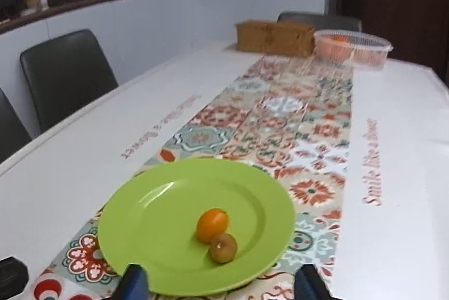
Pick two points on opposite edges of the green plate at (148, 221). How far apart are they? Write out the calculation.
True span ≈ 21.1 cm
Edge pixels: (99, 227), (294, 227)
Apparent span = 294 - 99 = 195 px
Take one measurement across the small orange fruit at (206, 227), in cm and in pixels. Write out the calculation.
True span ≈ 3.8 cm
Edge pixels: (196, 235), (226, 213)
Apparent span = sqrt((226 - 196)^2 + (235 - 213)^2) = 37 px
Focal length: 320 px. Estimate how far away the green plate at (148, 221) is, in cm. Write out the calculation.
Depth = focal length * true span / apparent span = 320 * 21.1 / 195 = 34.6 cm
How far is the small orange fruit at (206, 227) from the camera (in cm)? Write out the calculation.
Depth = focal length * true span / apparent span = 320 * 3.8 / 37 = 32.9 cm
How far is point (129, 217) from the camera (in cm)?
35.8
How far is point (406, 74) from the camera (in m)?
0.840
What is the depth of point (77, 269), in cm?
31.0
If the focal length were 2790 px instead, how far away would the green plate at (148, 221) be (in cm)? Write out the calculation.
Depth = focal length * true span / apparent span = 2790 * 21.1 / 195 = 301.9 cm
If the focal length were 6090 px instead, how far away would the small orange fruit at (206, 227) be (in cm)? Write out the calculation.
Depth = focal length * true span / apparent span = 6090 * 3.8 / 37 = 625.5 cm
